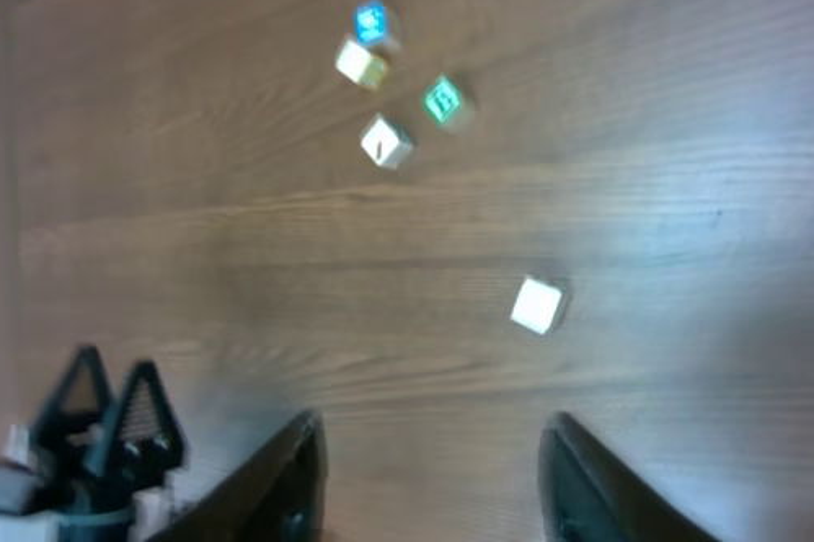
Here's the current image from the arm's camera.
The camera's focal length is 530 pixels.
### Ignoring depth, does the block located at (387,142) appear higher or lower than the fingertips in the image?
In the image, the block located at (387,142) appears higher than the fingertips.

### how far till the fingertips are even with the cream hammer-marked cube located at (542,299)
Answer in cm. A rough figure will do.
I'd say 27 cm.

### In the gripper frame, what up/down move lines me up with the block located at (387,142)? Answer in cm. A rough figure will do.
The gripper's vertical error to the block located at (387,142), expressed in its own frame, is 4 cm down.

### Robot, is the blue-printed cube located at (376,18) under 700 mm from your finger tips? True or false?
true

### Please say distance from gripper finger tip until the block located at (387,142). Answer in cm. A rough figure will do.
40 cm from the fingertips.

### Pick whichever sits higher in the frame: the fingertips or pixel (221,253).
Pixel (221,253) is higher in the frame.

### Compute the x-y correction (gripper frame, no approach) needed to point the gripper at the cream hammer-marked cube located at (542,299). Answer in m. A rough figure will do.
Move the gripper 0.08 m to the right and 0.13 m down.

